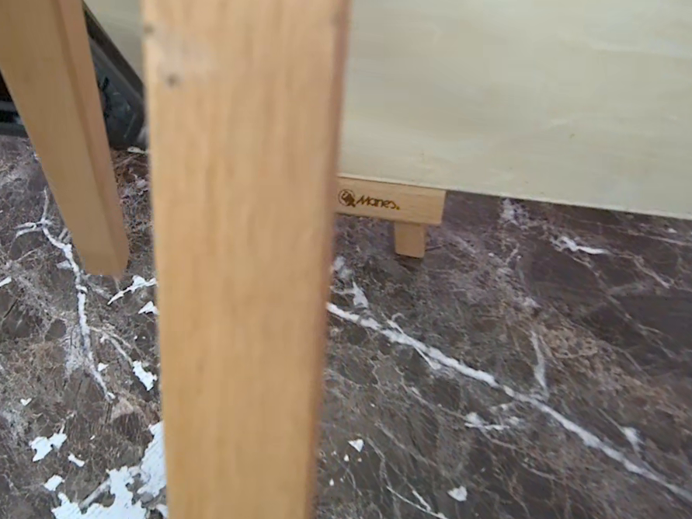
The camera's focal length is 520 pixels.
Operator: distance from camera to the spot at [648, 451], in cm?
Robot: Estimated at 29.5 centimeters.
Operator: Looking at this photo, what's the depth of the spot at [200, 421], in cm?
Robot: About 5.3 centimeters.
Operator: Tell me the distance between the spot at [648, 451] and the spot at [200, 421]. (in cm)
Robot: Somewhere around 29.7 centimeters.
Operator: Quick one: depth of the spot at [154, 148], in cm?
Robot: About 4.3 centimeters.
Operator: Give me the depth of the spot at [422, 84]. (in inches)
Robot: About 12.5 inches from the camera.
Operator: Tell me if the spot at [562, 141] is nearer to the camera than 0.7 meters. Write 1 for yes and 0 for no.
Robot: 1
